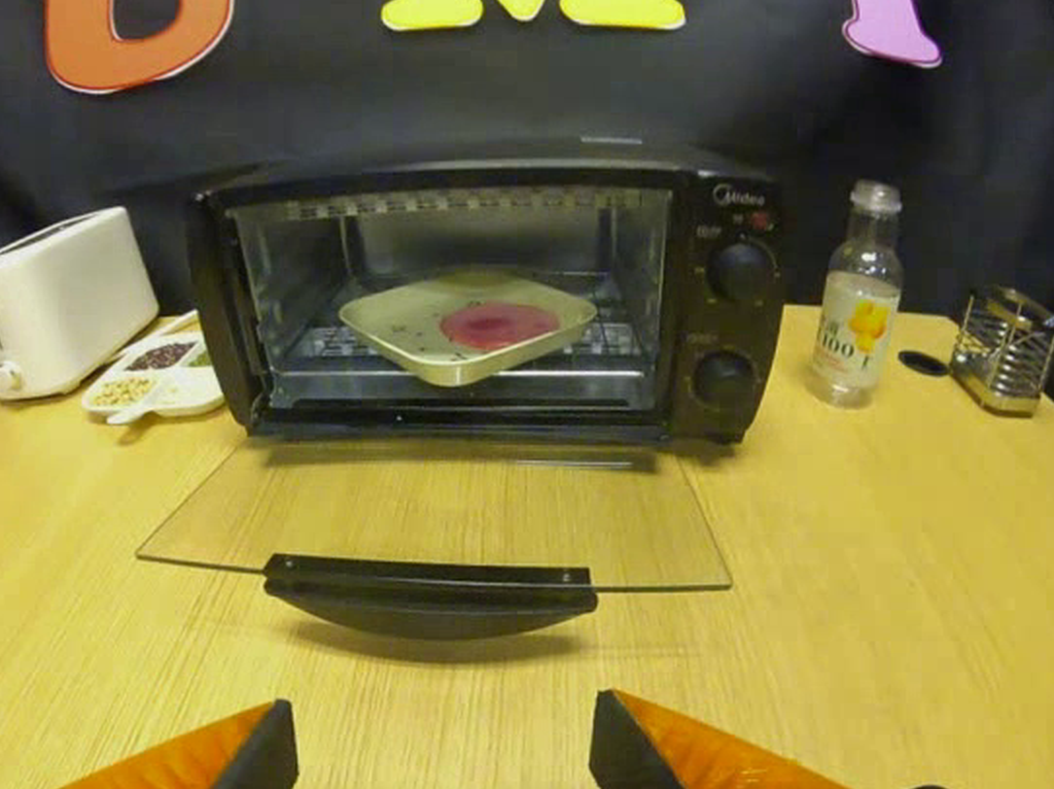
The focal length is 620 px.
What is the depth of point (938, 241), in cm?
57.1
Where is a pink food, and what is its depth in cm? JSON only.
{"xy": [485, 325], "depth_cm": 39.9}
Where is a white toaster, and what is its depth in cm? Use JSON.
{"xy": [53, 296], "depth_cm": 45.6}
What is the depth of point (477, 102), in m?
0.558
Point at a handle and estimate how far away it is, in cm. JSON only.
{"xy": [382, 597], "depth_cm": 24.1}
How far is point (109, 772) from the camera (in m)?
0.097
